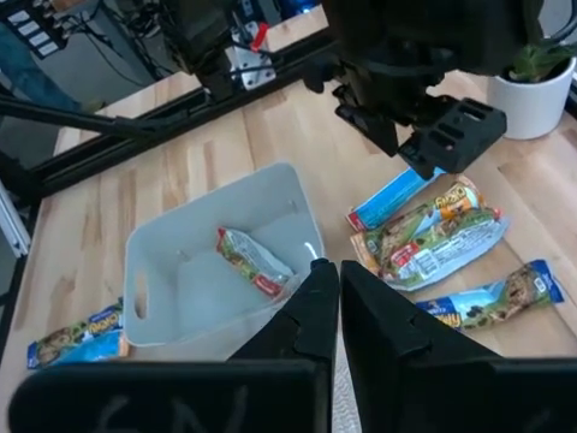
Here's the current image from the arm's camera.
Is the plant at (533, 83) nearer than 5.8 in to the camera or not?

nope

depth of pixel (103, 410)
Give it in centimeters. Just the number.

3.5

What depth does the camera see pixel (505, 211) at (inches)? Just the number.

14.4

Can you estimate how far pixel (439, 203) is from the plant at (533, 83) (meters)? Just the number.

0.144

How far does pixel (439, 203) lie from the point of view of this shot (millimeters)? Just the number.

366

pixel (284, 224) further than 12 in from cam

yep

